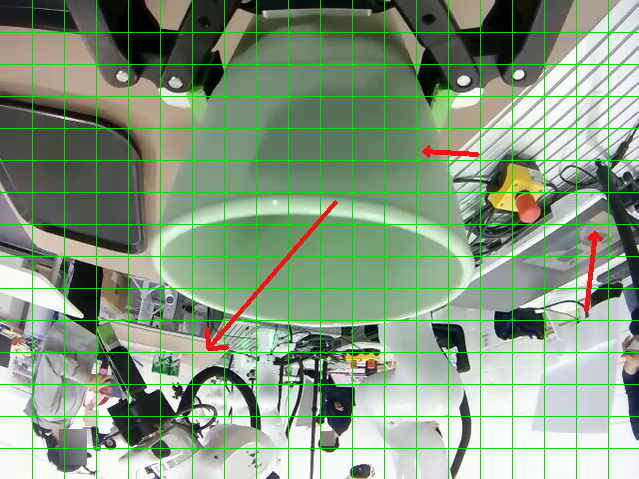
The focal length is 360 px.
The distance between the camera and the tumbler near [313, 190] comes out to 6.1 cm.
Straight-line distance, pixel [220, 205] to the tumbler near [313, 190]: 1.7 cm.
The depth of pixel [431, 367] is 58.2 cm.
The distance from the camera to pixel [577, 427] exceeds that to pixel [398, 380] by 11.5 cm.
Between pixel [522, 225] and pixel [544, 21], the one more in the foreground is pixel [544, 21].
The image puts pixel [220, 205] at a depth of 6.3 cm.
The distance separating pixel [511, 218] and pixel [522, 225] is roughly 3.5 cm.
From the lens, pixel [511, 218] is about 68.3 cm away.
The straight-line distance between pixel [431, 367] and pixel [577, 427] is 64.0 cm.
